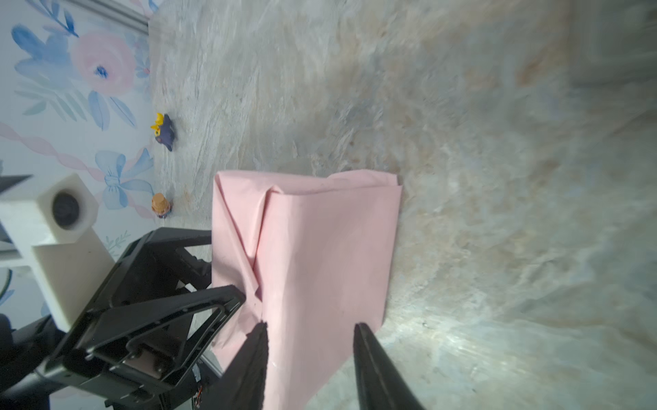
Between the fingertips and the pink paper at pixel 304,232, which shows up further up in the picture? the pink paper at pixel 304,232
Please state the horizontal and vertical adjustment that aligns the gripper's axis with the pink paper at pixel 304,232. left 0.6 cm, up 2.0 cm
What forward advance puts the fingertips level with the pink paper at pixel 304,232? about 4.1 cm
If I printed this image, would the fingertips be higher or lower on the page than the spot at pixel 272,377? higher
